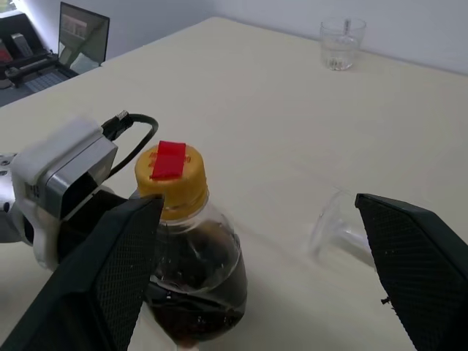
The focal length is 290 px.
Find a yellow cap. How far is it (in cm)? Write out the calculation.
Location: (184, 193)
Edge pixels: (138, 188), (205, 175)
Size in the image = sqrt((205 - 138)^2 + (188 - 175)^2) = 68 px
True size ≈ 3.0 cm
Depth = focal length * true size / size in the image = 290 * 3.0 / 68 = 12.8 cm
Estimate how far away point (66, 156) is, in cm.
14.3
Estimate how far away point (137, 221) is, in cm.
7.9
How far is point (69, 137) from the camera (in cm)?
14.5
